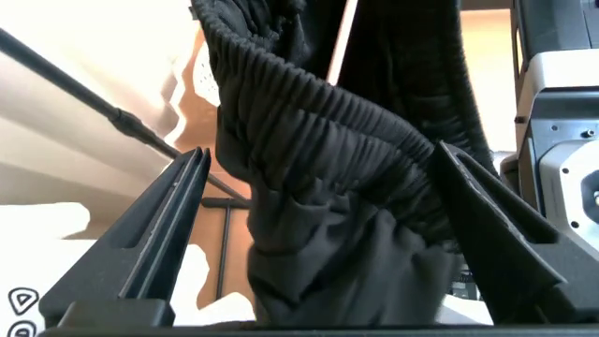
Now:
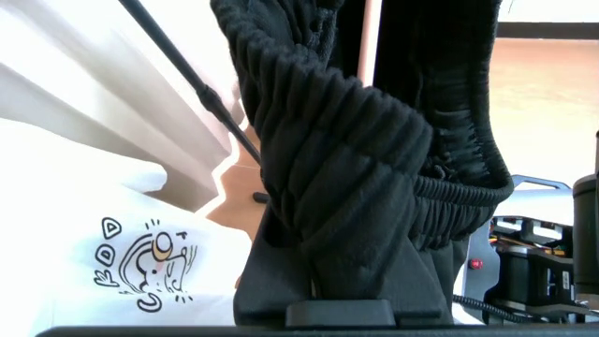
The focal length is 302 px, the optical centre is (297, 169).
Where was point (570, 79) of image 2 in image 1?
[485, 44]
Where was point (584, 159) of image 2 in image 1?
[504, 118]
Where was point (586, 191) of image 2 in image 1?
[514, 168]
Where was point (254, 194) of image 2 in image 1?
[202, 200]
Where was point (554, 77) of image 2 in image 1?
[472, 43]
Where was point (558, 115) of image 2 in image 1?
[479, 80]
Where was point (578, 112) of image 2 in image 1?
[495, 75]
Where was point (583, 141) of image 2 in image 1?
[502, 102]
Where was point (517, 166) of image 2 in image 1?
hidden
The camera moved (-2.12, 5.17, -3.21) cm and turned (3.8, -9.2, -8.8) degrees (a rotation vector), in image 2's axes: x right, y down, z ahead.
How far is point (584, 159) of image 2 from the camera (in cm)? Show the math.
In image 1: (504, 118)
Lens distortion: small
Without the rotation = (504, 118) rotated by (-3.8, 9.2, 8.8) degrees = (588, 173)
Shift in y = 173 - 159 = 14 px
Pixels from centre = 173 - 169 = 4 px
Depth = (focal length · move down - pixels from centre · move ahead) / shift = (302 · 5.17 - 4 · (-3.21)) / 14 = (1561.34 - (-12.84)) / 14 = 1574.18 / 14 = 112.4 cm
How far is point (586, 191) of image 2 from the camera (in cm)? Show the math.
In image 1: (514, 168)
Lens distortion: small
Without the rotation = (514, 168) rotated by (-3.8, 9.2, 8.8) degrees = (595, 232)
Shift in y = 232 - 191 = 41 px
Pixels from centre = 232 - 169 = 63 px
Depth = (focal length · move down - pixels from centre · move ahead) / shift = (302 · 5.17 - 63 · (-3.21)) / 41 = (1561.34 - (-202.23)) / 41 = 1763.57 / 41 = 43.0 cm
